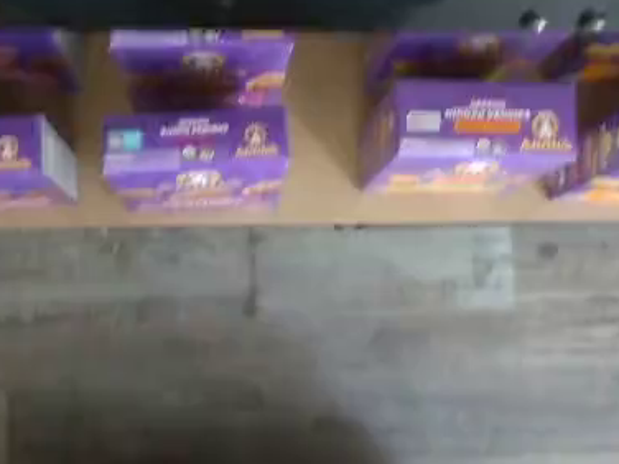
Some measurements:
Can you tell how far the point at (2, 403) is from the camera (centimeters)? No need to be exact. 97 cm.
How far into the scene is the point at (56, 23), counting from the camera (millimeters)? 338 mm.
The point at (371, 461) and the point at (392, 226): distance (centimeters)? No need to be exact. 23 cm.
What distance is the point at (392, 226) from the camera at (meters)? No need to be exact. 1.02 m.
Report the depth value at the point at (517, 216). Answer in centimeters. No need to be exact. 97 cm.
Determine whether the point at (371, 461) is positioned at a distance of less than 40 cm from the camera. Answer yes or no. No.
